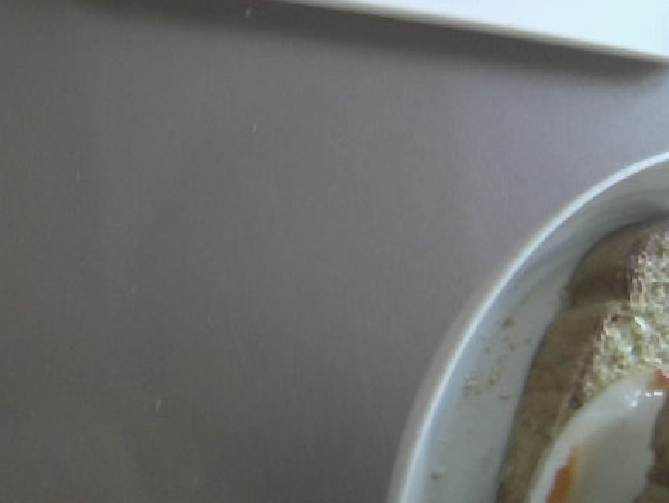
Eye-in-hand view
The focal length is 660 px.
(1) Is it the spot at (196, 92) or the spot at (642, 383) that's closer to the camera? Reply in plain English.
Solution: The spot at (642, 383) is in front.
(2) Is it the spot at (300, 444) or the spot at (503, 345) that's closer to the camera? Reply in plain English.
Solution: The spot at (503, 345) is in front.
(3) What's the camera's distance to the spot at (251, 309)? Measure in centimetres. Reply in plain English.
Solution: Roughly 23.3cm.
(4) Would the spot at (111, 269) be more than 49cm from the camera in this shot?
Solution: No.
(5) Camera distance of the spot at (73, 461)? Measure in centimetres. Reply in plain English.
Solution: Close to 21.1cm.
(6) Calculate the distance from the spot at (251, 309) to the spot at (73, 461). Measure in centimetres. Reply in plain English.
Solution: ~7.4cm
